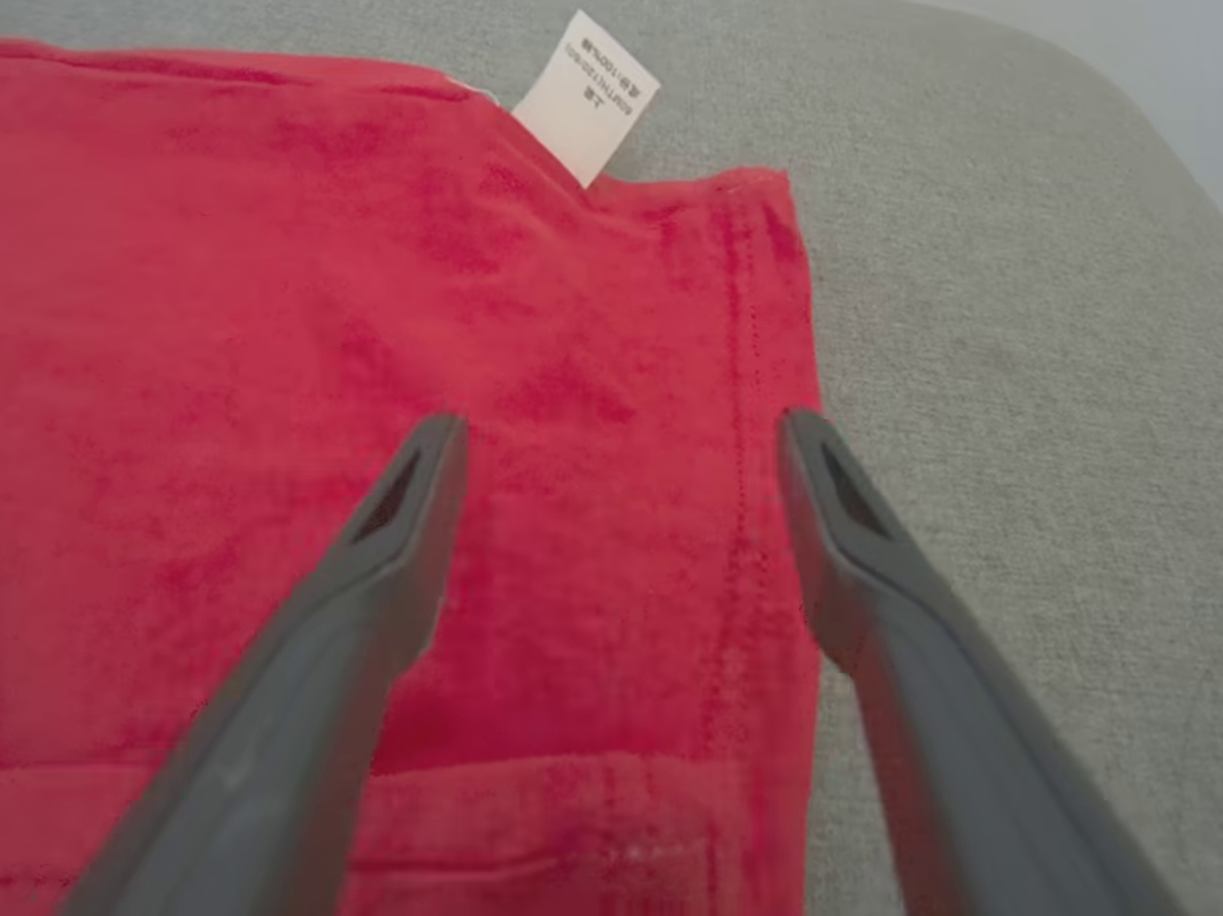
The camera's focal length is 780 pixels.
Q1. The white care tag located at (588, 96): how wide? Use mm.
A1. About 23 mm.

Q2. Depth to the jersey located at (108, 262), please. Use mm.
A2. About 153 mm.

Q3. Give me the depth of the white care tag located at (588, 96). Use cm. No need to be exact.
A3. About 17 cm.

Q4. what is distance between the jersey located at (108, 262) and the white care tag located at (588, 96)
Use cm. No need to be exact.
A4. About 10 cm.

